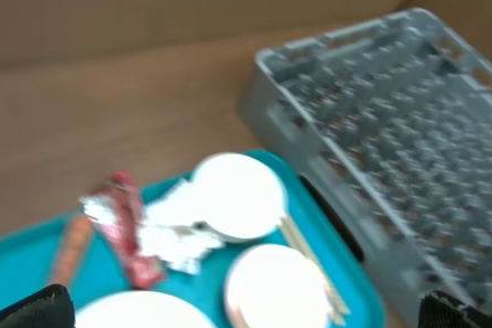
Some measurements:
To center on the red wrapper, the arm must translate left.
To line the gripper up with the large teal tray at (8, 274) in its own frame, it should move 248 mm to the left and 186 mm down.
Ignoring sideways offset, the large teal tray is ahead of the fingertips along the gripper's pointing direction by 220 mm.
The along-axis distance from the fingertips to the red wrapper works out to 296 mm.
